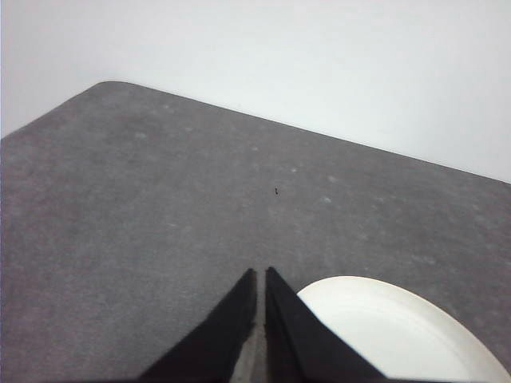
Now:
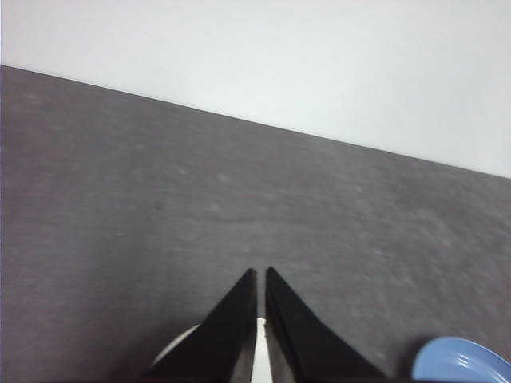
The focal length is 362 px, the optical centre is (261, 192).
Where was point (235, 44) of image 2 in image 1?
[344, 65]
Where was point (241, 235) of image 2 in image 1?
[357, 225]
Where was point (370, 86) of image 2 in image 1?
[479, 107]
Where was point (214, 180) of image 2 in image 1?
[324, 180]
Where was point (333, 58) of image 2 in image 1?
[441, 78]
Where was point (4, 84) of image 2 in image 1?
[145, 98]
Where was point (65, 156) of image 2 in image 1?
[196, 148]
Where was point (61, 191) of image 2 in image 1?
[193, 170]
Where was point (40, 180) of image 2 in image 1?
[176, 161]
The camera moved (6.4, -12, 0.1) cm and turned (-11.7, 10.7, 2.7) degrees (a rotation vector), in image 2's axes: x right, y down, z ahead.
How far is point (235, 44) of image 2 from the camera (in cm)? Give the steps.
In image 1: (344, 65)
Lens distortion: small
Corrected for the turn = (344, 65) rotated by (11.7, -10.7, -2.7) degrees = (271, -24)
Disparity in y = -24 - 44 = -68 px
Pixels from centre = -24 - 192 = -216 px
Depth = (focal length * move down - pixels from centre * move ahead) / disparity = (362 * (-12) - (-216) * 0.1) / (-68) = (-4344 - (-21.6)) / (-68) = -4322.4 / (-68) = 63.6 cm
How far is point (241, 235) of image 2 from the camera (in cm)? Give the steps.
In image 1: (357, 225)
Lens distortion: small
Corrected for the turn = (357, 225) rotated by (11.7, -10.7, -2.7) degrees = (287, 148)
Disparity in y = 148 - 235 = -87 px
Pixels from centre = 148 - 192 = -44 px
Depth = (focal length * move down - pixels from centre * move ahead) / disparity = (362 * (-12) - (-44) * 0.1) / (-87) = (-4344 - (-4.4)) / (-87) = -4339.6 / (-87) = 49.9 cm
